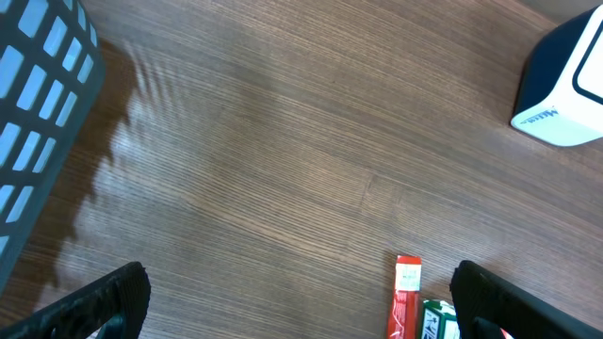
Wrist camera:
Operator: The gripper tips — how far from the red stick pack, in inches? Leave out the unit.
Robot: 9.7
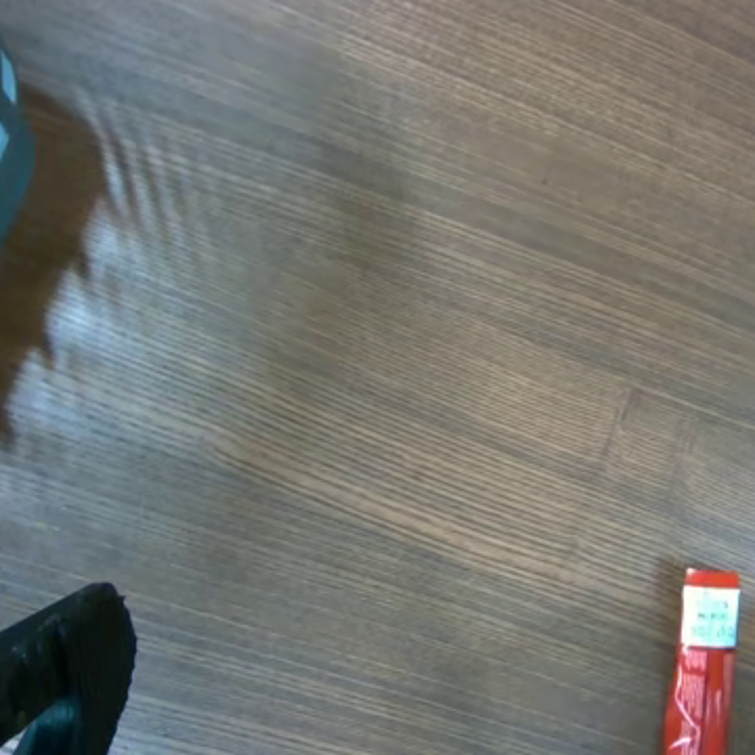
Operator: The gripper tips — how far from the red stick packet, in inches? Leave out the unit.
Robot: 9.9
